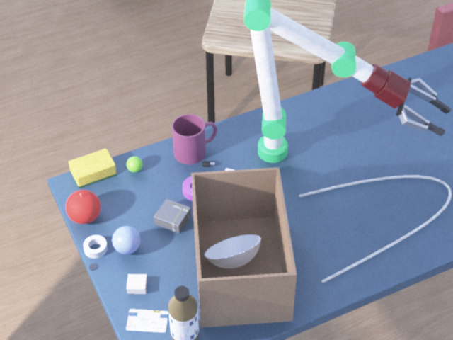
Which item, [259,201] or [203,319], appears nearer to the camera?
[203,319]

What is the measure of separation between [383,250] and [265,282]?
0.376 m

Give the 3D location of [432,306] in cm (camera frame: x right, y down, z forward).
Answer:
(66.8, 44.1, 280.7)

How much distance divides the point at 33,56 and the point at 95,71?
29.1cm

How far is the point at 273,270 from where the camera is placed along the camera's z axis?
1.976m

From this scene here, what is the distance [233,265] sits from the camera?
6.290 feet

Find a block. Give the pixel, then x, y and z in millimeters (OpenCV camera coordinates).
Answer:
(136, 284), at (-200, 255, 1933)

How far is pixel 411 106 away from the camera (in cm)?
235.0

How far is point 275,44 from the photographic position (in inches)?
117.96

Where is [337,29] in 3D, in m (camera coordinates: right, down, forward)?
(0.487, -0.614, 3.792)

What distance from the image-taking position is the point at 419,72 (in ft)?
8.022

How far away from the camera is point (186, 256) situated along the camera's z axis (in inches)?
79.10

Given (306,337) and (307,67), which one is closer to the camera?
(306,337)

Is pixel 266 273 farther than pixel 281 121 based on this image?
No

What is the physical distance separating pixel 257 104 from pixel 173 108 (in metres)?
0.334

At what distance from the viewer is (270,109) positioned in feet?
6.871

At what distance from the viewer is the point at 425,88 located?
2127mm

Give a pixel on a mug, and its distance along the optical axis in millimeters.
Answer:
(192, 144), 2157 millimeters

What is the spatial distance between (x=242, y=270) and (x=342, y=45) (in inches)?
22.76
